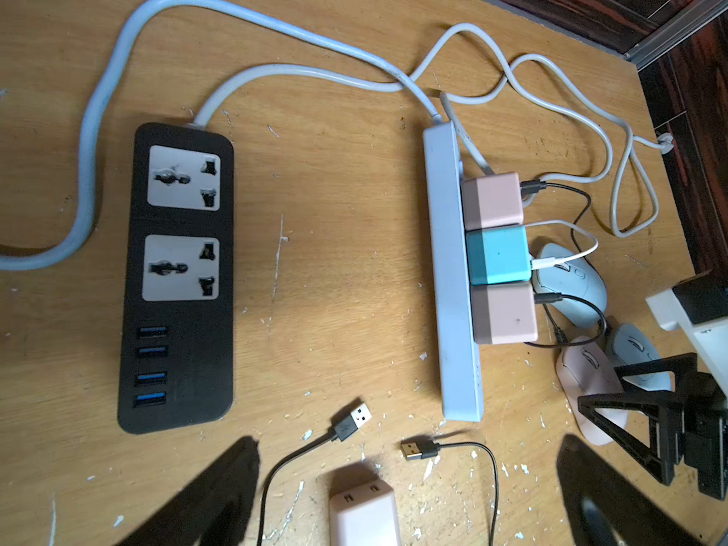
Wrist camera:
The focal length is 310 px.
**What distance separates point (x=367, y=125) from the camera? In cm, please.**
Close to 27.4 cm.

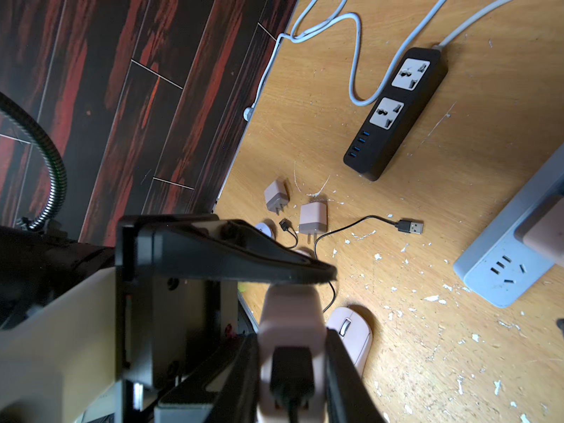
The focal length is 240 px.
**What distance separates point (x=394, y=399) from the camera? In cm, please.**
Close to 26.8 cm.

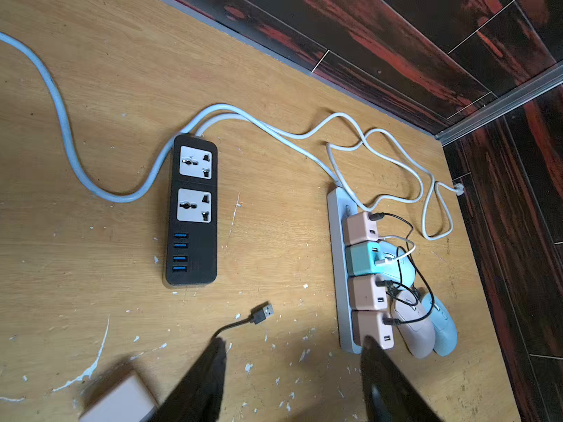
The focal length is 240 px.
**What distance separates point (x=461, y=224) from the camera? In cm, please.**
Close to 62.4 cm.

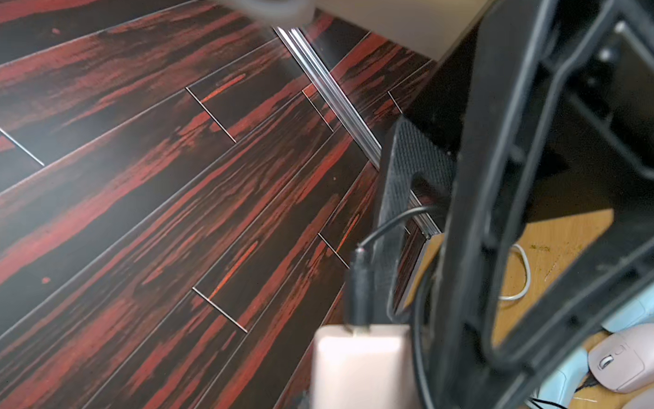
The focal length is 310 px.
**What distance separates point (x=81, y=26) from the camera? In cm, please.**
Close to 52.5 cm.

